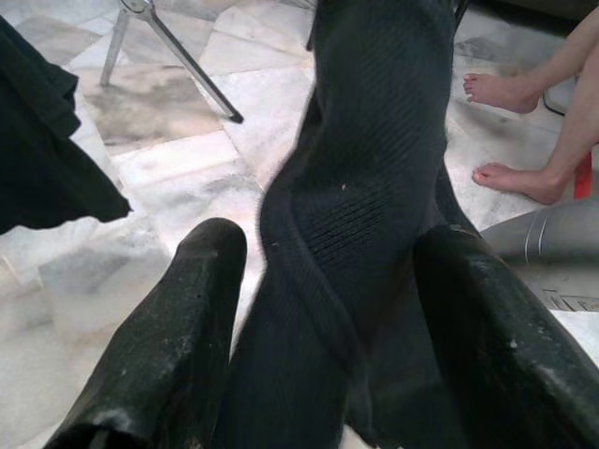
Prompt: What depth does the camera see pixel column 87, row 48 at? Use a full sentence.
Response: Pixel column 87, row 48 lies at roughly 1.051 metres from the camera.

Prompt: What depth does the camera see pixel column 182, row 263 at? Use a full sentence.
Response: Pixel column 182, row 263 lies at roughly 0.072 metres from the camera.

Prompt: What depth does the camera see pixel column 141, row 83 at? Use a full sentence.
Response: Pixel column 141, row 83 lies at roughly 1.028 metres from the camera.

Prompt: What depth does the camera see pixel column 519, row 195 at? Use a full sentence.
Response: Pixel column 519, row 195 lies at roughly 1.000 metres from the camera.

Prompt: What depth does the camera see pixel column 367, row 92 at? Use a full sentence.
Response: Pixel column 367, row 92 lies at roughly 0.081 metres from the camera.

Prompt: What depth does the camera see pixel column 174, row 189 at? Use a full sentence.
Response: Pixel column 174, row 189 lies at roughly 0.904 metres from the camera.

